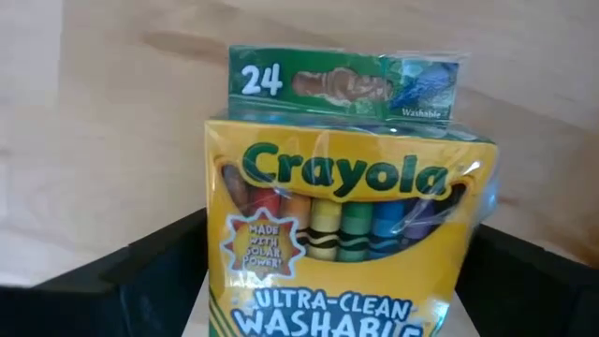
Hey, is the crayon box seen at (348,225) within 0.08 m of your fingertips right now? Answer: yes
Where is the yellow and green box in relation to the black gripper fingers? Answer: The yellow and green box is between the two black gripper fingers.
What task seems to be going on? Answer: Gripping a box of crayons
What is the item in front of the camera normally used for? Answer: It holds crayons, which are used for drawing and coloring.
